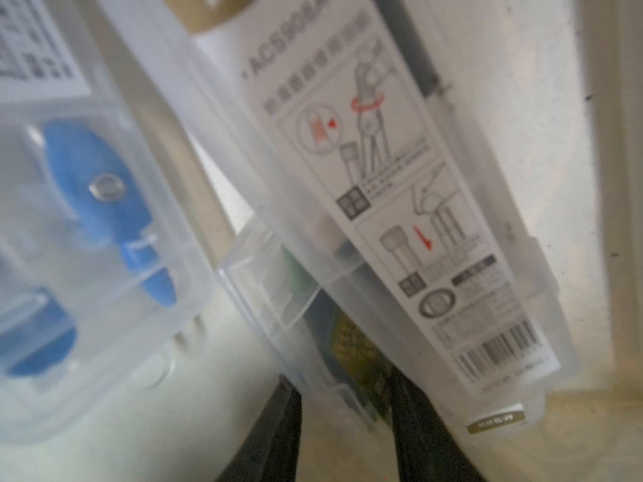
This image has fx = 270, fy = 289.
depth order the spot at (299,460) vs the spot at (573,162) - farther = spot at (299,460)
depth order the spot at (566,261) vs the spot at (58,242) - farther = spot at (566,261)
range to the spot at (23,225) (centimetres) = 6.1
measured depth of the spot at (113,81) (centimetres) = 6.7
the spot at (82,257) camera range (centimetres) = 6.8
the spot at (573,162) to the spot at (566,261) dist (centimetres) = 3.3
3D distance between the spot at (113,81) and the spot at (82,257) (centimetres) = 3.9
